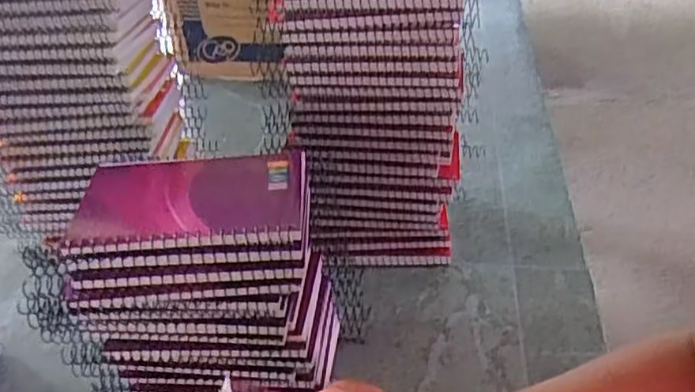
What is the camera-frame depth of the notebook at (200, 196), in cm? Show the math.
Opposite edges: (73, 216), (309, 199)
Actual size across the view ≈ 13.9 cm
Size in pixels = √((309 − 73)² + (216 − 199)²) = 237 px
Focal length ≈ 640 px
Depth = focal length × actual size ÷ size in pixels = 640 × 13.9 ÷ 237 = 37.5 cm
